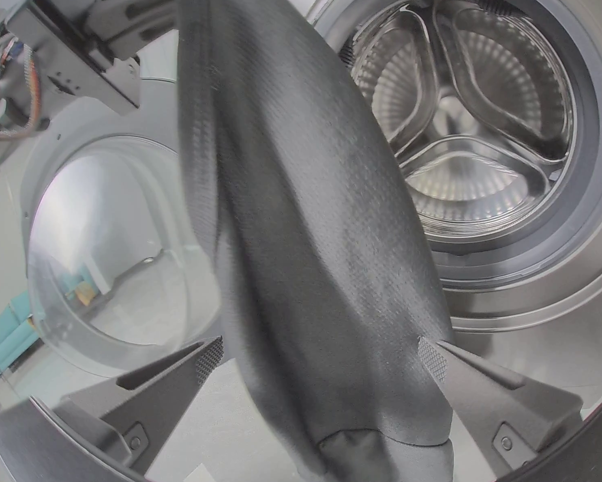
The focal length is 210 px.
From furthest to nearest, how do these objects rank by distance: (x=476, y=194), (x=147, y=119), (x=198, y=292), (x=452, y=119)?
(x=476, y=194), (x=452, y=119), (x=198, y=292), (x=147, y=119)

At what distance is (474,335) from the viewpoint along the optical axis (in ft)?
0.65

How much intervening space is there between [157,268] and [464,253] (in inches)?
15.76

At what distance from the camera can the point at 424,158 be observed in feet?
1.31

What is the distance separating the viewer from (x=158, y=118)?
0.668ft

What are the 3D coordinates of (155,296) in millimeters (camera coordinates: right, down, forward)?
(-209, 80, 264)

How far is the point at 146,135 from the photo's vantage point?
0.21 metres

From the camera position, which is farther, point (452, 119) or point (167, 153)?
point (452, 119)

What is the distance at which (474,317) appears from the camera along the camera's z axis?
19.3 cm

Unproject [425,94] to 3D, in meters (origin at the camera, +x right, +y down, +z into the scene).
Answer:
(0.242, -0.289, 0.318)

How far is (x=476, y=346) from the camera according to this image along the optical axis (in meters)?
0.20

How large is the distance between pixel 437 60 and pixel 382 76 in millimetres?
127

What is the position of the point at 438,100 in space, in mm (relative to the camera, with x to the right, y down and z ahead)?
(263, -272, 307)

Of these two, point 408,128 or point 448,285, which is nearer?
point 448,285

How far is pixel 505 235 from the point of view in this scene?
0.602ft

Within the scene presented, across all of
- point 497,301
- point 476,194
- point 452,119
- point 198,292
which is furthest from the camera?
point 476,194

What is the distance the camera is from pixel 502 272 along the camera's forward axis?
152 mm

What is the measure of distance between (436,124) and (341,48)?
0.28 m

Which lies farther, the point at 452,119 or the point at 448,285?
the point at 452,119

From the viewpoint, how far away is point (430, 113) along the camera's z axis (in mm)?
332

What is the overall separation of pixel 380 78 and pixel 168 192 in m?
0.47

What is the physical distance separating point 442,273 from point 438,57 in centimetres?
39.9

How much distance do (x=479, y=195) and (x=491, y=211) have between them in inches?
1.73
